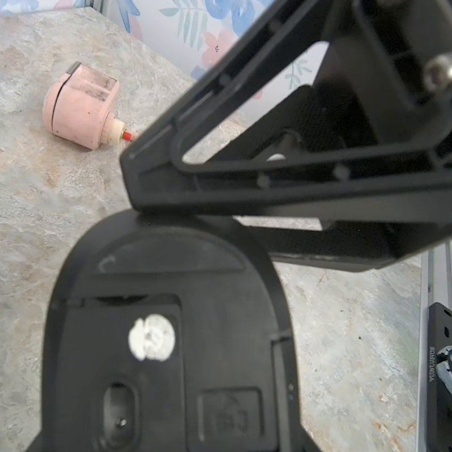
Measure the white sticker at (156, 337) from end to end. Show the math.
Physical size ≈ 1.0 cm
Edge pixels: (128, 337), (175, 337)
Size in the image = 175 − 128 = 47 px
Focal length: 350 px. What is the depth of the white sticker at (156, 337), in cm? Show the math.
Depth = focal length × physical size / size in the image = 350 × 1.0 / 47 = 7.4 cm
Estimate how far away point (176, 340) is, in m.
0.07
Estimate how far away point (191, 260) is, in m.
0.08
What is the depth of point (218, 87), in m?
0.09
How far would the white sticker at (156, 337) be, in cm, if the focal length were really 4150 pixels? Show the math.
Depth = focal length × physical size / size in the image = 4150 × 1.0 / 47 = 88.3 cm
